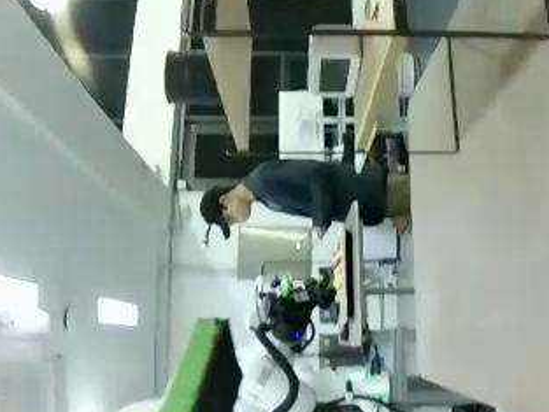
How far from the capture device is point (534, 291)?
0.625 m

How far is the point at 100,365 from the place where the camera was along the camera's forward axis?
438.0cm

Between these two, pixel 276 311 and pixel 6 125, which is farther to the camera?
pixel 6 125

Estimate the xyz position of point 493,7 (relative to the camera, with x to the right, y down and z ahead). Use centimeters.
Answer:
(26.7, -23.9, 72.0)

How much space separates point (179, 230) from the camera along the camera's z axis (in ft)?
20.550

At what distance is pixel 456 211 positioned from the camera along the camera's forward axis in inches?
37.05

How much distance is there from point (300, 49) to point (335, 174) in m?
3.704

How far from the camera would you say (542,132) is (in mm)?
593

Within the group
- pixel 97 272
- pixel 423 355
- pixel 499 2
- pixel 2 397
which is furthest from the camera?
pixel 97 272

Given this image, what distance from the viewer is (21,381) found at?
315.0 centimetres

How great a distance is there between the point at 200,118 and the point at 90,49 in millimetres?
1338

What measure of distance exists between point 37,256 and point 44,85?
3.214 ft

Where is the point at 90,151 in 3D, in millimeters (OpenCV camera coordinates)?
(-1274, -356, 4276)

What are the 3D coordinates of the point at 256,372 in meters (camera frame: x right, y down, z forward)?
(-0.039, 0.343, 1.284)

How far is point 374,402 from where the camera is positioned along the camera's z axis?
91.83 inches

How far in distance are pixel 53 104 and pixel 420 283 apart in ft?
9.795

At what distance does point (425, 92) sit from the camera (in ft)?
3.770

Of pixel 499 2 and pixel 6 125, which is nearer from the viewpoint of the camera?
pixel 499 2

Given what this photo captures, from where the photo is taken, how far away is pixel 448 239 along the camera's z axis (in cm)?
99.5

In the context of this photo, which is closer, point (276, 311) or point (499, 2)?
point (499, 2)

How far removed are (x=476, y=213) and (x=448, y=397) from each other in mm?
1739

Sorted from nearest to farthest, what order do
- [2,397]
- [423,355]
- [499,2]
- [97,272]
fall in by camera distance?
1. [499,2]
2. [423,355]
3. [2,397]
4. [97,272]

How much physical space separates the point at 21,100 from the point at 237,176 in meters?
3.293
